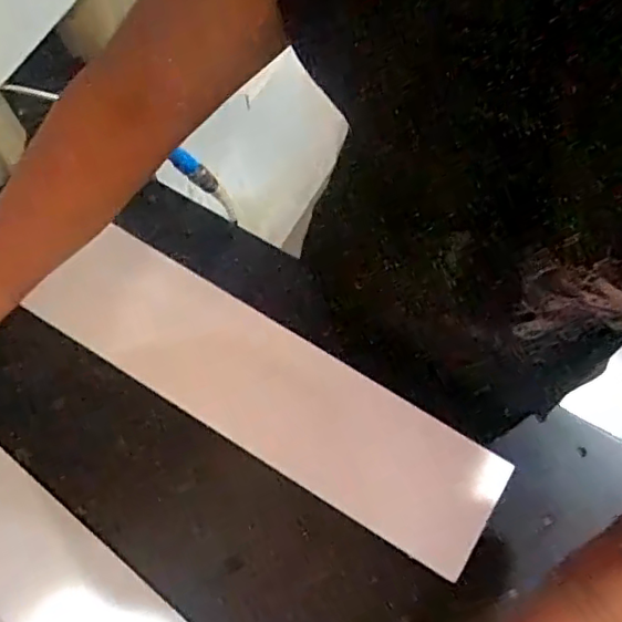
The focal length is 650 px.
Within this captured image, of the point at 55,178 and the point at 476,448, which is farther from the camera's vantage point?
the point at 476,448

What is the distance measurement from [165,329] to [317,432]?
0.580 feet

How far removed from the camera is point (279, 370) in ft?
2.033

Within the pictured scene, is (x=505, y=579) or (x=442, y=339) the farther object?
(x=505, y=579)

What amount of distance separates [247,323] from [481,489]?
0.873ft

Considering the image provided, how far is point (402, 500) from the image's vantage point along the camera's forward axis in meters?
0.591

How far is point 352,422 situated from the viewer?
61.4 centimetres

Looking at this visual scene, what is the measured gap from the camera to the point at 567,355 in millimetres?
493

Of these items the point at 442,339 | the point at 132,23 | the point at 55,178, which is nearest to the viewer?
the point at 132,23

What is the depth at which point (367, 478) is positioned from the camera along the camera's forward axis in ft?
1.974

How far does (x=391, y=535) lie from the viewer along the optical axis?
1.909 ft

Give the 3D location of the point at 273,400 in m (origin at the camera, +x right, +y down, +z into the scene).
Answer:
(-0.035, 0.085, 0.616)

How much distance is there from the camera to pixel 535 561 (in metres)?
0.617

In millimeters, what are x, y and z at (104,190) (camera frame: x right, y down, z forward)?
(-158, -92, 497)

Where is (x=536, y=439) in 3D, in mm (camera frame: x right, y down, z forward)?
(236, 135, 678)

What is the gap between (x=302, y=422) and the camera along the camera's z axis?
615 mm

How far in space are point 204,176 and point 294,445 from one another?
13.28 inches

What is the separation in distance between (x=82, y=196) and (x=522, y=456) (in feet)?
1.623

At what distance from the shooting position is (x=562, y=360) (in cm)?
50.2

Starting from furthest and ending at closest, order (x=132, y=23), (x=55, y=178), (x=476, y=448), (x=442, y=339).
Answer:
(x=476, y=448) → (x=442, y=339) → (x=55, y=178) → (x=132, y=23)

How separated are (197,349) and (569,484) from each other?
0.393 meters

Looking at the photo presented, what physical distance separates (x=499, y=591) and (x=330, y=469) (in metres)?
0.199

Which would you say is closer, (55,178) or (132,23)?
(132,23)
